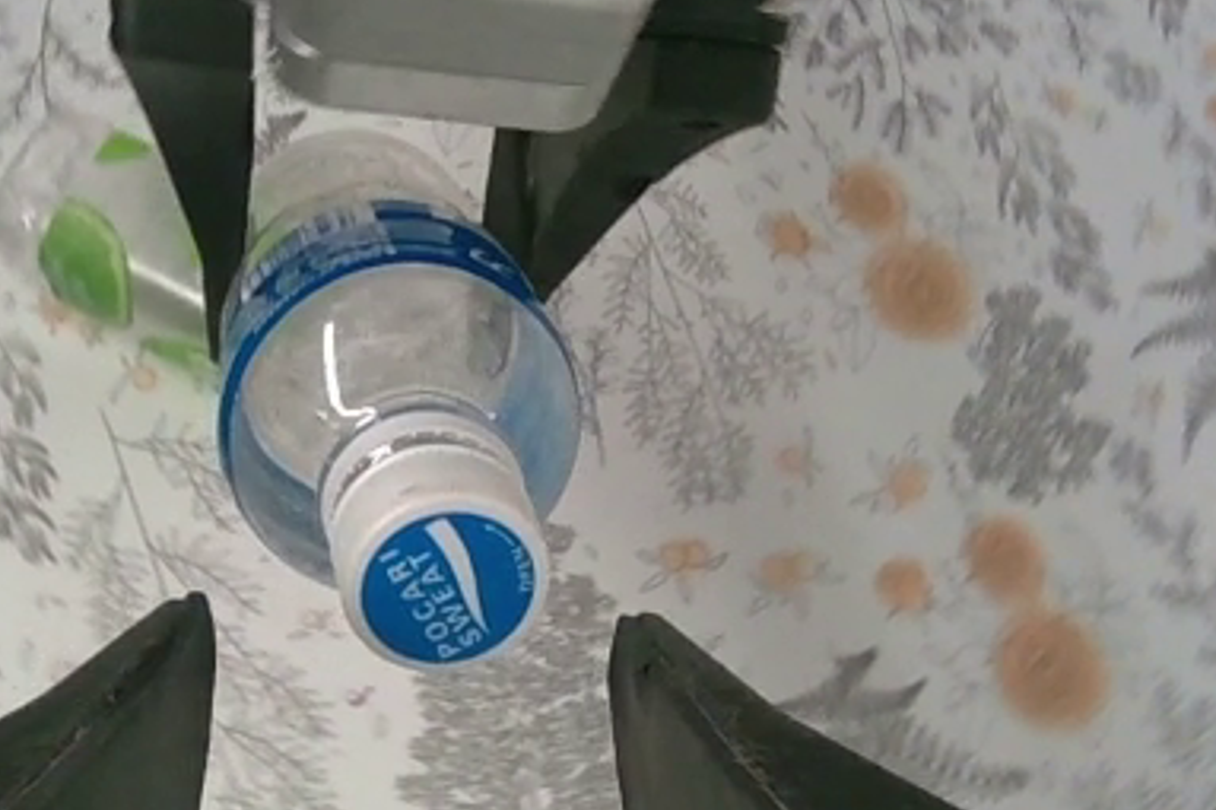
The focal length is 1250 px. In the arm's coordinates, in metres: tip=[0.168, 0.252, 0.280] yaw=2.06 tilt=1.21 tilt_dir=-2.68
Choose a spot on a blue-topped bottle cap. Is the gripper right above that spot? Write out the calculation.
Blue-topped bottle cap: pixel (446, 582)
Spot straight below the gripper: (400, 680)
Error right in the picture ≈ 0.006 m
Error up in the picture ≈ 0.013 m
Picture right, in the arm's axes = (cos(yaw), sin(yaw)) = (cos(2.06), sin(2.06)) = (-0.470, 0.883)
Picture up, in the arm's axes = (-sin(yaw), cos(yaw)) = (-0.883, -0.470)
Move = error right * picture right + error up * picture up = 0.006 * (-0.470, 0.883) + 0.013 * (-0.883, -0.470) = (-0.014, -0.001) m
New position = tip + move = (0.168, 0.252) + (-0.014, -0.001) = (0.154, 0.251) m
Length of the move = sqrt((-0.014)^2 + (-0.001)^2) = 0.014 m
Lined up (within 0.02 m)? 0.014 < 0.02, so yes
